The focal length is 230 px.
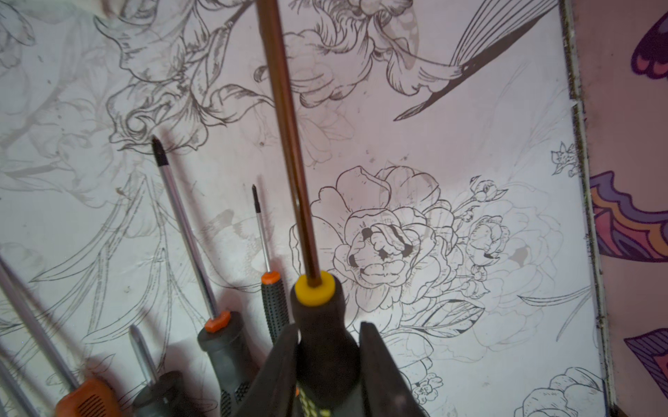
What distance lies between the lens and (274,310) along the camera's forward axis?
14.0cm

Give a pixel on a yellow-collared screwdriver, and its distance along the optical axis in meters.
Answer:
(314, 291), 0.079 meters

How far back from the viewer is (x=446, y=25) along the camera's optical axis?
13.1 cm

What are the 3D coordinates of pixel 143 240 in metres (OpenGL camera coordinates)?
(-0.114, -0.018, -0.138)

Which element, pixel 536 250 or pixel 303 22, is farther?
pixel 536 250

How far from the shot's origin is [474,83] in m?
0.138

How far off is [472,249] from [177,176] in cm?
18.6

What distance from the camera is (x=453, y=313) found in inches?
6.47

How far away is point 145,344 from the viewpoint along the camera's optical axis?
0.141 m

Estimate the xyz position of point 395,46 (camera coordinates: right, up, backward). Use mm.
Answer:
(34, 84, -131)

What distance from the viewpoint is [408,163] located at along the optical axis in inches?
5.64

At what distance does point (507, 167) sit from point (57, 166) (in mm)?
263

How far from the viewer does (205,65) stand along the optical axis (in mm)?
124

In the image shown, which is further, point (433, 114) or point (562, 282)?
point (562, 282)

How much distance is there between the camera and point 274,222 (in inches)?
5.62

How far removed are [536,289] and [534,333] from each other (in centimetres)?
3.2

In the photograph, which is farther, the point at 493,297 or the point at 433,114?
the point at 493,297

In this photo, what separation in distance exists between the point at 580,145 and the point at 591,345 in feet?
0.476
